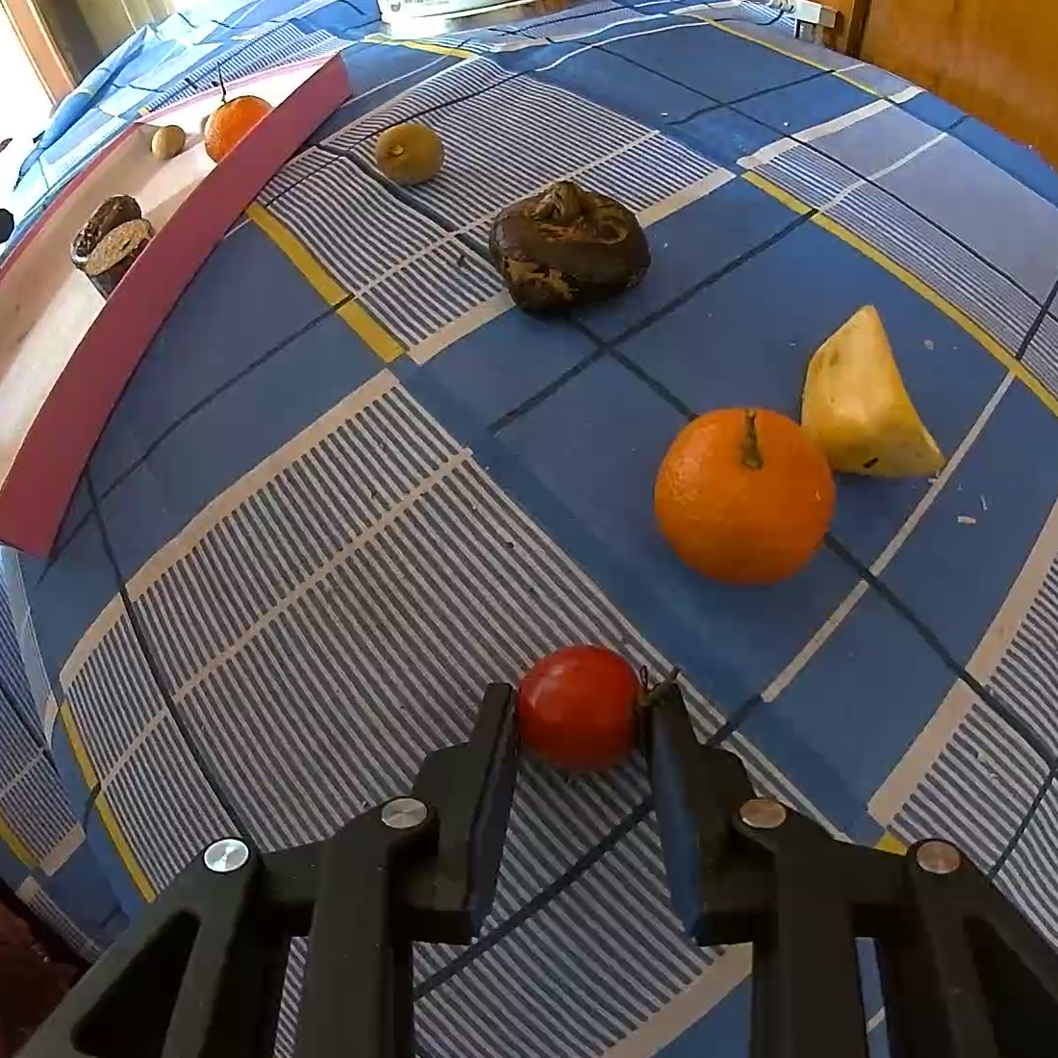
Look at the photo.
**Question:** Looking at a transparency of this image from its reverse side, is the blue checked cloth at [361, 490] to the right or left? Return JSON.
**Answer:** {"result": "right"}

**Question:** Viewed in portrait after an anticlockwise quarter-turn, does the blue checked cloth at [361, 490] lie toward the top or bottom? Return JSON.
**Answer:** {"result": "bottom"}

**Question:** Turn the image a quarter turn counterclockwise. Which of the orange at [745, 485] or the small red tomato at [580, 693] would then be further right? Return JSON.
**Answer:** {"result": "the small red tomato"}

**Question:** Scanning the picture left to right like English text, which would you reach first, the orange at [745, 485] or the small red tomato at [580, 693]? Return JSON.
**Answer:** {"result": "the small red tomato"}

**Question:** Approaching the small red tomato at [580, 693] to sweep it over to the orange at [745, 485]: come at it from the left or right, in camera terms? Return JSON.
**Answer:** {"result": "left"}

